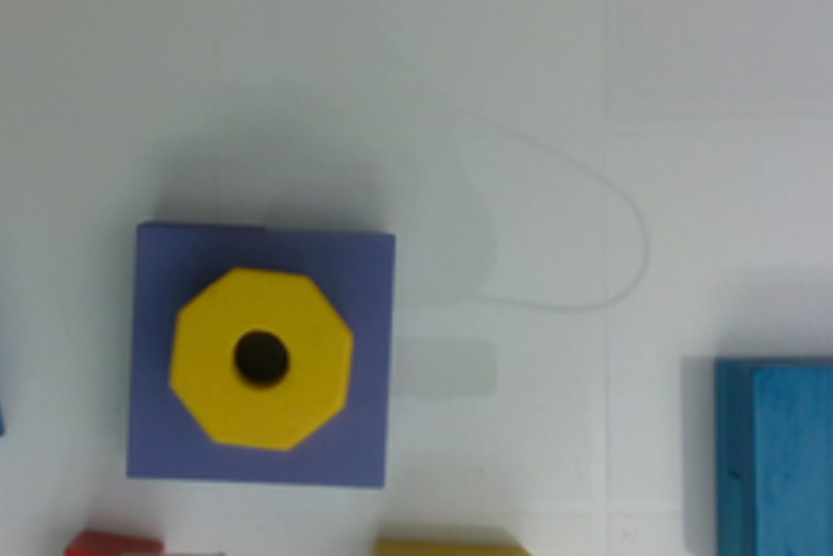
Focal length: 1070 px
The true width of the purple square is 8cm.
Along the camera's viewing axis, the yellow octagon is 32cm out.
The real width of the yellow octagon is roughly 5cm.
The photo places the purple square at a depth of 33cm.
